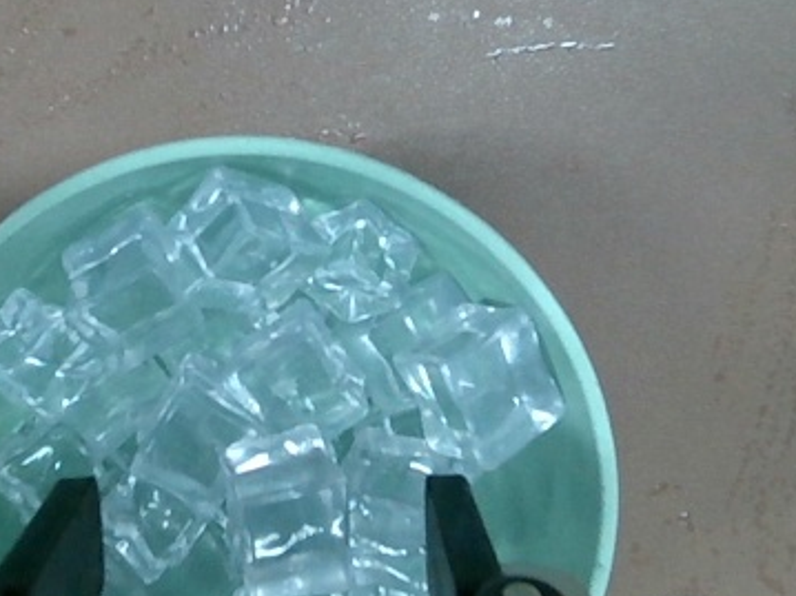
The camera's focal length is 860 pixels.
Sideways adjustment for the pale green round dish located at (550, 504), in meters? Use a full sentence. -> The off-center distance of the pale green round dish located at (550, 504) from the gripper centerline is 0.054 m to the right.
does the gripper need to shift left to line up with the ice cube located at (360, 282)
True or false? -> false
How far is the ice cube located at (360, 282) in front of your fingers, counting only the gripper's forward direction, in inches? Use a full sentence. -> Only counting the approach direction, the ice cube located at (360, 282) is forward of the fingertip plane by 0.2 in.
